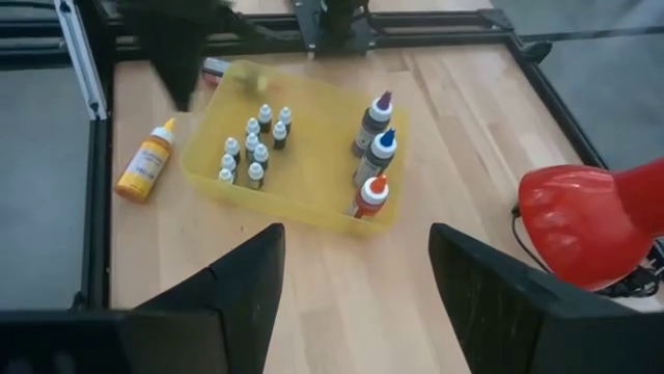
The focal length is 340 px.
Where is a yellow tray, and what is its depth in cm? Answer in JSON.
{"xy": [307, 192], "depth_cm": 45.1}
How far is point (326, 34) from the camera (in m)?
0.566
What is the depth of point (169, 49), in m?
0.224
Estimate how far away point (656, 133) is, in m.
1.930
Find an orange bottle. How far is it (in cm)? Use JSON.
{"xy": [369, 198], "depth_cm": 36.2}
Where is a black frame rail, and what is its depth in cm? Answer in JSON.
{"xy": [411, 29], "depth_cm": 64.2}
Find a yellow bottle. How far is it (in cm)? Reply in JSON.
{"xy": [137, 180], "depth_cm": 39.2}
